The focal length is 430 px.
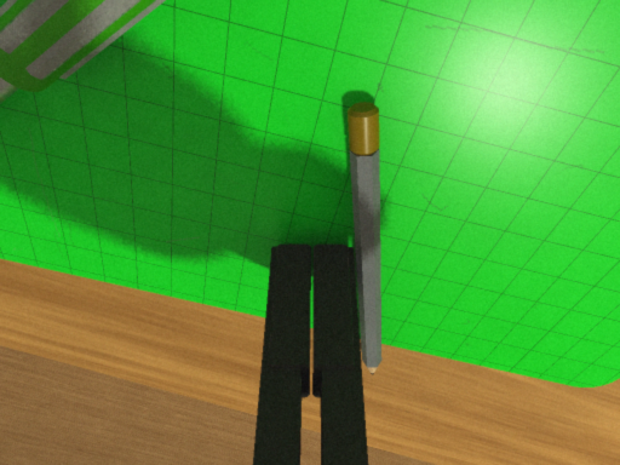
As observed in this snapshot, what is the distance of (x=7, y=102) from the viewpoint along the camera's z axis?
126 millimetres

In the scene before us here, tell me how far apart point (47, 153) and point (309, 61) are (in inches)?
3.51

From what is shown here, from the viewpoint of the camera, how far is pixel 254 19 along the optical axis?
10.4 cm

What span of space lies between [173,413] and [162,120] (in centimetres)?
185.5

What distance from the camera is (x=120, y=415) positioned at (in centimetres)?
180.1

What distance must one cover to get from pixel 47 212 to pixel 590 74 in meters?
0.171

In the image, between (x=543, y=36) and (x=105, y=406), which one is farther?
(x=105, y=406)

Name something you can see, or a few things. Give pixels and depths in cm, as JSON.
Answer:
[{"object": "screwdriver", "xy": [58, 38], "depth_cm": 9.5}, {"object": "pencil", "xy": [367, 224], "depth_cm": 13.2}]

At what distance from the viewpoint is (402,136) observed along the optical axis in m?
0.120

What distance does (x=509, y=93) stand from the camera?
110mm

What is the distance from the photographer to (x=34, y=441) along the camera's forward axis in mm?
2078

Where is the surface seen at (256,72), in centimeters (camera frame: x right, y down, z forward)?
(-1.4, -4.2, 11.3)

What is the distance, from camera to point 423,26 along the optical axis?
10.1cm

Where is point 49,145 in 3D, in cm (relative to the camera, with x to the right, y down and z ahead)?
(-8.2, -2.7, 13.4)

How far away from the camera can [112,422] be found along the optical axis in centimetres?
184.8

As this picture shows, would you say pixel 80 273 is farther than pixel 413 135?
Yes

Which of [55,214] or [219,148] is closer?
[219,148]

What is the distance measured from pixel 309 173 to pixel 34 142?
0.086m
